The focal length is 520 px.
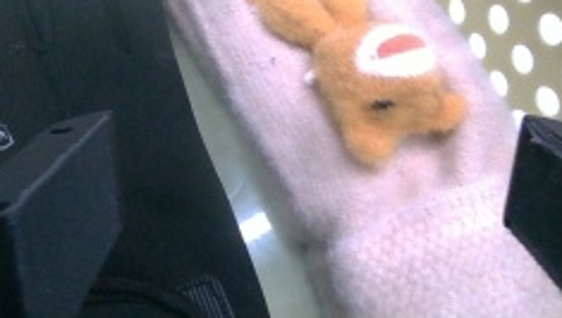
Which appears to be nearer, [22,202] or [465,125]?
[22,202]

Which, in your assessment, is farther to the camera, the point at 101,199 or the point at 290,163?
the point at 290,163

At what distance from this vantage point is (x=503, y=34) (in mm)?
160

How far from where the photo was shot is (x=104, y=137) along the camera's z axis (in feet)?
0.31

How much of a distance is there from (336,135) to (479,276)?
56 millimetres

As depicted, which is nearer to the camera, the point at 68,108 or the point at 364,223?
the point at 364,223

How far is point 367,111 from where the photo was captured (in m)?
0.15

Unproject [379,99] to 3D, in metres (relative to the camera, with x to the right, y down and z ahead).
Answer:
(0.027, -0.017, 0.144)

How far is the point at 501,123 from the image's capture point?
160 mm

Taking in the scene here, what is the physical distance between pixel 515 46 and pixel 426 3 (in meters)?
0.04

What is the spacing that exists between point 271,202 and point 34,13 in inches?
4.28

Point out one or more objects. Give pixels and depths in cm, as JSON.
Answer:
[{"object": "black glove", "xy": [137, 106], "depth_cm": 17.0}, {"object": "pink glove", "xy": [398, 218], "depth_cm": 14.6}]

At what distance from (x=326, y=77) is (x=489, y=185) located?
0.187 feet

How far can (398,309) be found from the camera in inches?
5.48

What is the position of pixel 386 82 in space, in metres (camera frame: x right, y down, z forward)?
(0.029, -0.021, 0.143)

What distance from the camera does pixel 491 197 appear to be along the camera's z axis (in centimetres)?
14.9

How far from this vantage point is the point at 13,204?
0.07 m

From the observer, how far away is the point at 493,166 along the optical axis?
6.04 inches
